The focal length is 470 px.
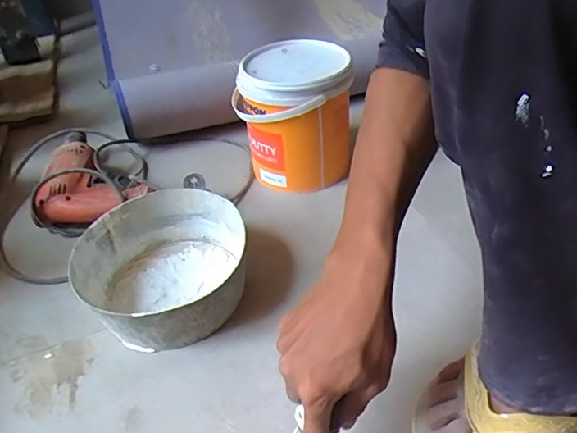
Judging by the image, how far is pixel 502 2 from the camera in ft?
0.567

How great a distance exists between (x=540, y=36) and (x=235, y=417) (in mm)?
386

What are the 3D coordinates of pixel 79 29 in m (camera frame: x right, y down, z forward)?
(-0.599, -0.536, 1.339)

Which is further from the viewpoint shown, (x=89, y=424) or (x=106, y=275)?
(x=106, y=275)

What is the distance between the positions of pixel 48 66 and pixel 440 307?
1.133m

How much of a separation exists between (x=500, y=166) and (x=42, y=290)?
55.0 centimetres

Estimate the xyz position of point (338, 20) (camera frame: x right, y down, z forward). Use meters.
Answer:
(0.139, -0.542, 1.293)

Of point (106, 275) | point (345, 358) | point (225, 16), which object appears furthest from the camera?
point (225, 16)

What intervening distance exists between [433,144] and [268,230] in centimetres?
29.3

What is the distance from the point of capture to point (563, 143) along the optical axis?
0.198 m

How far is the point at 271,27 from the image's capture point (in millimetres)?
1419

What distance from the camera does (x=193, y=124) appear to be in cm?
82.6

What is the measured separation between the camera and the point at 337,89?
60.6cm

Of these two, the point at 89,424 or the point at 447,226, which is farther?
the point at 447,226

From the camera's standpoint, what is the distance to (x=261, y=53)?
0.666 metres

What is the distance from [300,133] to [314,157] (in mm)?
45

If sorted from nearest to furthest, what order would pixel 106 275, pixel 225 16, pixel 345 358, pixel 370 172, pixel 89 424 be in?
pixel 345 358 < pixel 370 172 < pixel 89 424 < pixel 106 275 < pixel 225 16

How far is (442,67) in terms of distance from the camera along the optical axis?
0.208 m

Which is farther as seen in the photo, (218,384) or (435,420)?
(218,384)

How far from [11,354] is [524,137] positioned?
0.534 meters

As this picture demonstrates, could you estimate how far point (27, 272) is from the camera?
590 millimetres

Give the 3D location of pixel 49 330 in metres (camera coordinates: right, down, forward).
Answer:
(-0.267, 0.127, 0.523)

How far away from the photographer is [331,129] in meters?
0.636
